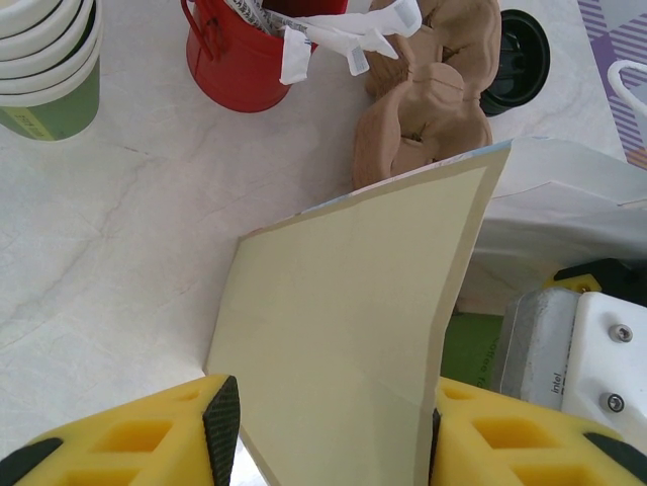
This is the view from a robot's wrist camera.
Compute the distance along the gripper's forward axis from the finger tips to the loose black lid @ column 518, row 46. Report lengths in cm. Roughly is fine. Just the number. 38
For alignment with the loose black lid @ column 518, row 46, what lateral step should the arm take? Report lengths in cm. Roughly is fine. Just the number. Count left as positive. -20
so is the green cup @ column 470, row 349 left of the tool tip or what
True or false? false
Could you estimate how far the green cup @ column 470, row 349 is from the camera? Report lengths in cm. Roughly is fine. Just the number. 22
